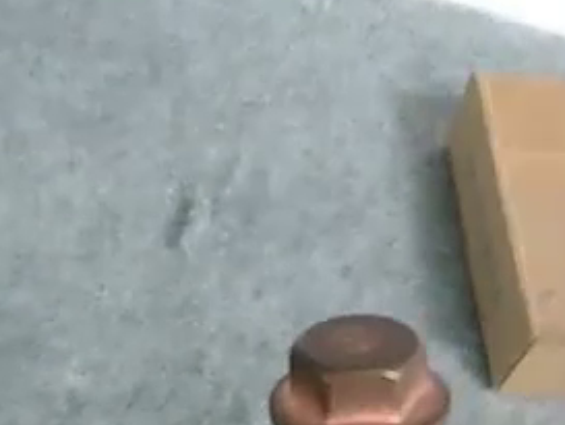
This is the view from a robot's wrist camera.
Q1. Length of the straight line joining the surface at column 71, row 299 and the surface at column 433, row 355?
A1. 0.15 m

Q2. Let me know the depth of the surface at column 58, row 403.
A2. 0.37 m

Q3. Work out how far the surface at column 263, row 32 is from the camera's viewpoint.
A3. 0.52 m

